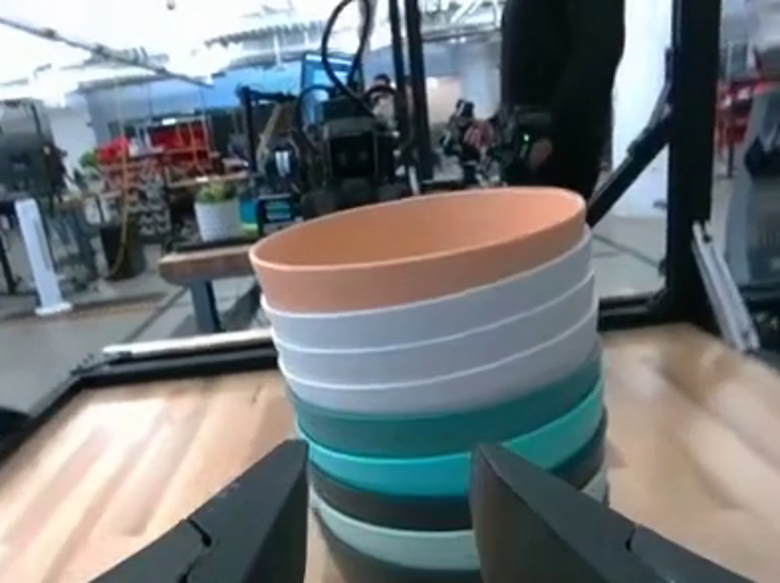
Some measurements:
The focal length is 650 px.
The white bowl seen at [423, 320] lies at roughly 232 millimetres from the camera.
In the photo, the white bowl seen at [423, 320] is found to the right of the gripper.
